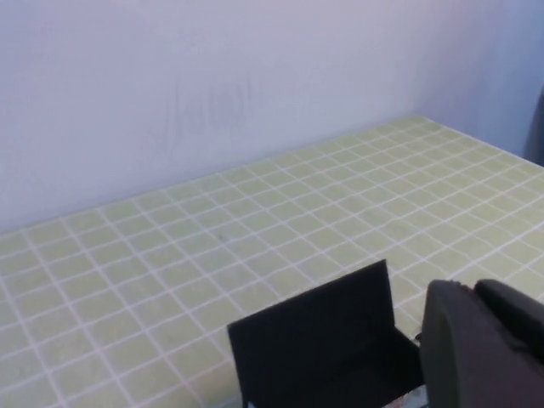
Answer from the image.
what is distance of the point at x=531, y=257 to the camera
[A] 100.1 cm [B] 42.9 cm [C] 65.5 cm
[C] 65.5 cm

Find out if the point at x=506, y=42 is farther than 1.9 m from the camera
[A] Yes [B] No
[B] No

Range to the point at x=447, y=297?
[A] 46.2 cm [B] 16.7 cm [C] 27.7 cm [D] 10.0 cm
[D] 10.0 cm

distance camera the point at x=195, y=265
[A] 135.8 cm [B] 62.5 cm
[B] 62.5 cm

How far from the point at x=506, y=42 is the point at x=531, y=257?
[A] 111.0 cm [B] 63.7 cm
[B] 63.7 cm

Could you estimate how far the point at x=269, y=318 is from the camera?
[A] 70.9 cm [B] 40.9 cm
[B] 40.9 cm

